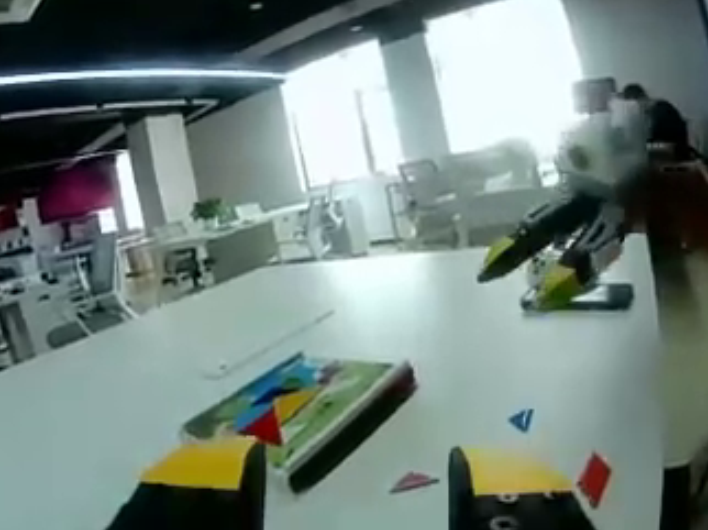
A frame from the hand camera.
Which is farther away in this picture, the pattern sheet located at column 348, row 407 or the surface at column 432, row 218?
surface at column 432, row 218
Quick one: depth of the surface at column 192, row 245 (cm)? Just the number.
473.6
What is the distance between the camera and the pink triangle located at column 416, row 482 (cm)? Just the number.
34.3
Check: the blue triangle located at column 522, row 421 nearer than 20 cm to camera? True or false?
False.
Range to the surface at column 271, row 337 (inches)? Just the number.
31.2
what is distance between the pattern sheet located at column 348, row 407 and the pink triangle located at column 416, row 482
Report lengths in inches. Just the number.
4.8
